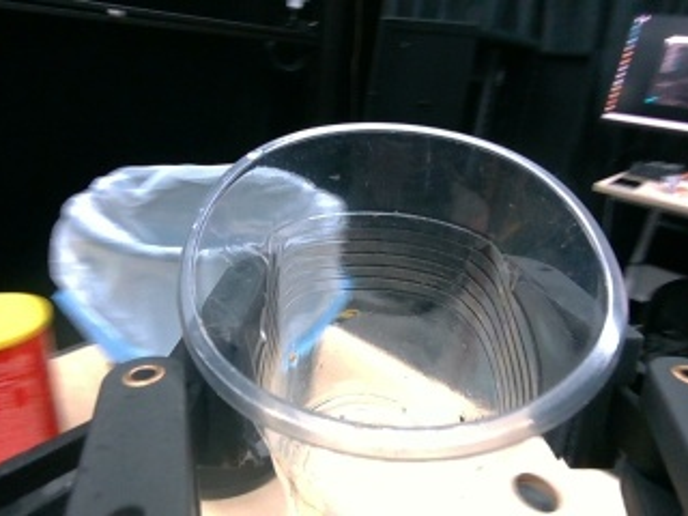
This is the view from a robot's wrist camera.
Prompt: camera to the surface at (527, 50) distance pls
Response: 1.91 metres

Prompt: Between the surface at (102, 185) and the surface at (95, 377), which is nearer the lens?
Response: The surface at (102, 185)

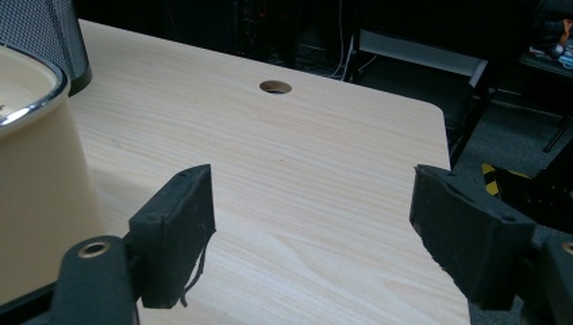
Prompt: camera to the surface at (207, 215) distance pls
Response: 0.09 metres

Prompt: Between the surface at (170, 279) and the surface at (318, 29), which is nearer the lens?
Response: The surface at (170, 279)

